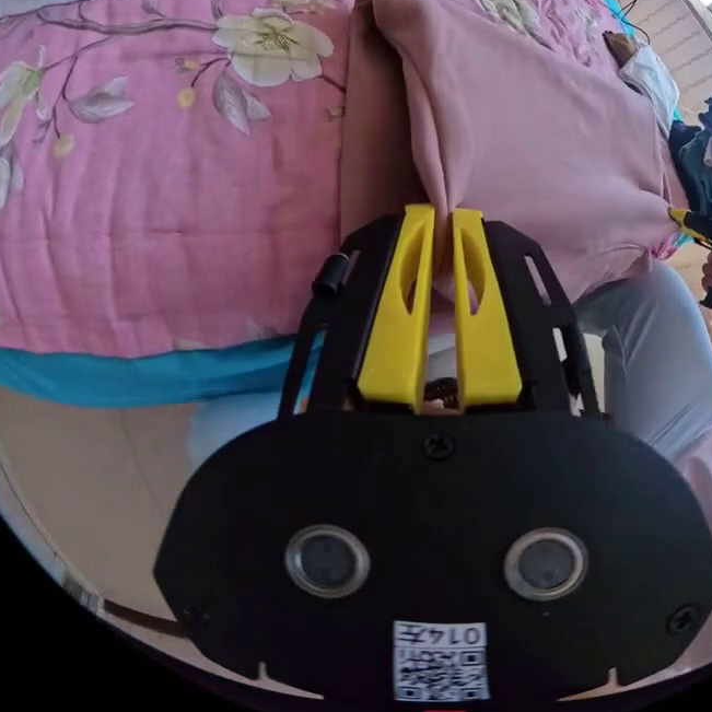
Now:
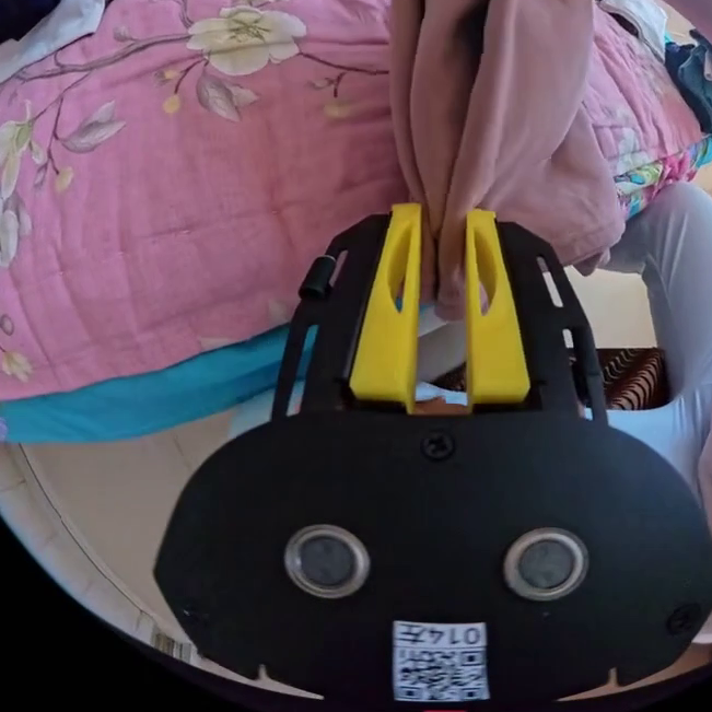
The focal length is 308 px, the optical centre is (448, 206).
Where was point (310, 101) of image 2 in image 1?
[321, 129]
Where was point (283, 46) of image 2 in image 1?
[307, 64]
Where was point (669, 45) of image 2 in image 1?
[676, 123]
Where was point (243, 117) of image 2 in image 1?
[253, 131]
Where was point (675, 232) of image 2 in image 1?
[645, 311]
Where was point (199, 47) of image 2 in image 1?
[224, 44]
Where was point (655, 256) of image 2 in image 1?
[620, 328]
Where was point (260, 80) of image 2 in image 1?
[277, 96]
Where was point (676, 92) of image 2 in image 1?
[673, 171]
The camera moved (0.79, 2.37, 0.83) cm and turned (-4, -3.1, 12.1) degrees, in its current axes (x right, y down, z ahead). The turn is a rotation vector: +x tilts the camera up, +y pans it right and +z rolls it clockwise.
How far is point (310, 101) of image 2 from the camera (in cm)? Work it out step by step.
Match in image 1: (321, 129)
Lens distortion: too large to triangulate
Depth ≈ 19.7 cm
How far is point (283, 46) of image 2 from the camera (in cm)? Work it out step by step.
Match in image 1: (307, 64)
Lens distortion: too large to triangulate
Depth ≈ 19.9 cm
